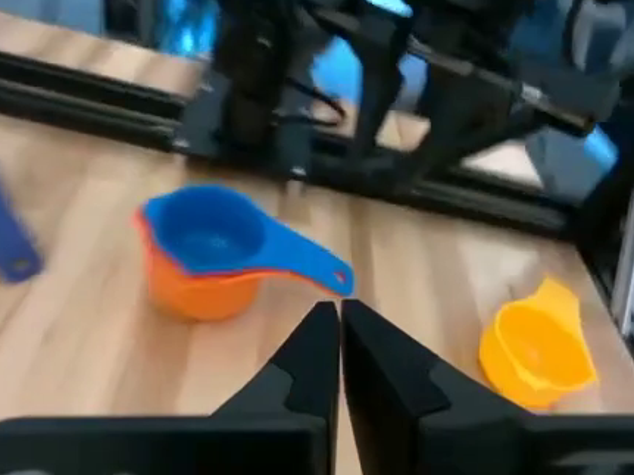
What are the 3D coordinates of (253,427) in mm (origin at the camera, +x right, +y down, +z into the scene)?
(-5, 14, 35)

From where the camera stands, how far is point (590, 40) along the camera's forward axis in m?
0.277

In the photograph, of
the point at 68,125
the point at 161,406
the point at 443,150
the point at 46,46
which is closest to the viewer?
the point at 161,406

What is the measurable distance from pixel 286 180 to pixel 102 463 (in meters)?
0.414

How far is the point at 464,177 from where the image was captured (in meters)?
0.504

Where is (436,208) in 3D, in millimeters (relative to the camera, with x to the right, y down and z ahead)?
(117, -29, 476)

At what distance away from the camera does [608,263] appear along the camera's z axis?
0.491 metres

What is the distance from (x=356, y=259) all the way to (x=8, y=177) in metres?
0.278

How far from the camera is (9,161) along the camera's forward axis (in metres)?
0.357

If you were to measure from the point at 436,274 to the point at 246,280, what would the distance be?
0.623ft

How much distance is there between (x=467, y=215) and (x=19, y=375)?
1.315ft

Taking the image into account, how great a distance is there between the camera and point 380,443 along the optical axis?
0.076m

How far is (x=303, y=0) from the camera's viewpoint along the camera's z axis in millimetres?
304

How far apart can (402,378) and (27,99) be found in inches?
17.27

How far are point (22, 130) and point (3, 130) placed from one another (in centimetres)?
1.4

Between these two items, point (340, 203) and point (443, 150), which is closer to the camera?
point (443, 150)

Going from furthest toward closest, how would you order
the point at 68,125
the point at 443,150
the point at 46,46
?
the point at 46,46 → the point at 68,125 → the point at 443,150

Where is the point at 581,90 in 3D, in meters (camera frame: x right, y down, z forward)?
(0.156, -0.087, 0.287)

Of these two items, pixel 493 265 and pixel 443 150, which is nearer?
pixel 443 150

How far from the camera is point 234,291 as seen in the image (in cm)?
30.5

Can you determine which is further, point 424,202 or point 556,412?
point 424,202

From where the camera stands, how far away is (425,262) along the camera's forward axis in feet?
1.397

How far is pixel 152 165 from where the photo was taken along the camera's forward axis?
1.329ft
